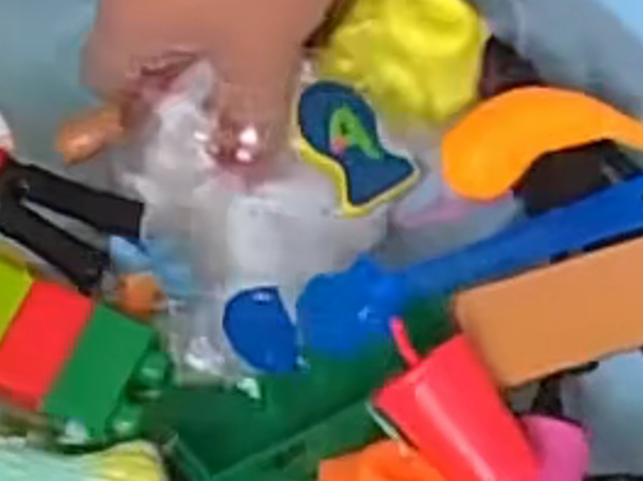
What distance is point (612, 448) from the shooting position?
0.45 m

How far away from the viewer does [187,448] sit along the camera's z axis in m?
0.39

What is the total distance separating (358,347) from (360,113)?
0.07 m

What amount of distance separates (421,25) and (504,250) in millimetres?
74

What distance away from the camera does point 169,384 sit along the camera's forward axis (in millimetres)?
393

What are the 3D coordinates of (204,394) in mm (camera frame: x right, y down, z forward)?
(-33, 43, 394)

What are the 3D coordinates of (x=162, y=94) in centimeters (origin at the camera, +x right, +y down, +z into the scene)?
(-4.8, -4.4, 41.6)

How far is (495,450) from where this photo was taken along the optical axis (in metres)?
0.38

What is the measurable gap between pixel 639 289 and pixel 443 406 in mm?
73

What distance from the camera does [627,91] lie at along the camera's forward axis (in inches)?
17.67

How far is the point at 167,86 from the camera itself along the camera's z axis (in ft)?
1.37

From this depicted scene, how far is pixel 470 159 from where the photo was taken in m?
0.41

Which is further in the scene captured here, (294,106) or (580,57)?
(580,57)

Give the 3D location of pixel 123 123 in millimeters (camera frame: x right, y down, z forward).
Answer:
(-60, -35, 417)

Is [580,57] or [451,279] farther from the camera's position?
[580,57]

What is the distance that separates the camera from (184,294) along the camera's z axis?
0.40 meters

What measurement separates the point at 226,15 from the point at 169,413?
114 millimetres

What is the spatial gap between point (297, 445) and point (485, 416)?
5.4 cm

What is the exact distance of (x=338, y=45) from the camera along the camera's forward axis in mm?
424

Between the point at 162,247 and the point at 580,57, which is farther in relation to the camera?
the point at 580,57

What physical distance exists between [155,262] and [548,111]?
125 mm
